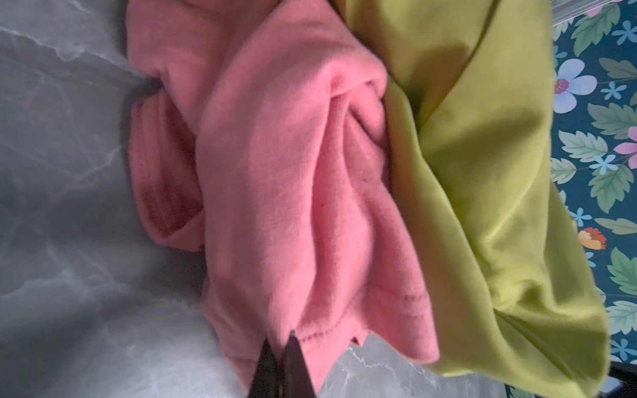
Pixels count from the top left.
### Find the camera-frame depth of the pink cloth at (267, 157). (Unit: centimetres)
~8.1 centimetres

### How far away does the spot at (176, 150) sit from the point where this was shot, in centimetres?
~10.9 centimetres

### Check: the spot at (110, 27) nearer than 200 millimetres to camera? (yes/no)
yes

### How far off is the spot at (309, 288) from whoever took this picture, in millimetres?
~89 millimetres

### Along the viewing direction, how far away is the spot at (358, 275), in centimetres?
~9.9 centimetres

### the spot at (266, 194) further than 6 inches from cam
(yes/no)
no

